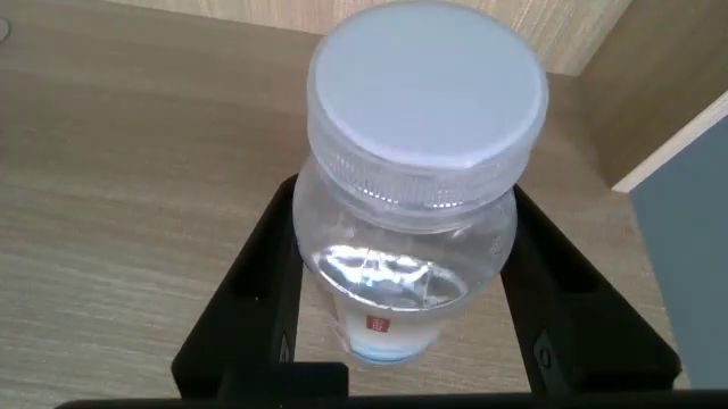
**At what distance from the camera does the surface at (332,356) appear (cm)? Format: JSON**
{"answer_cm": 21.9}

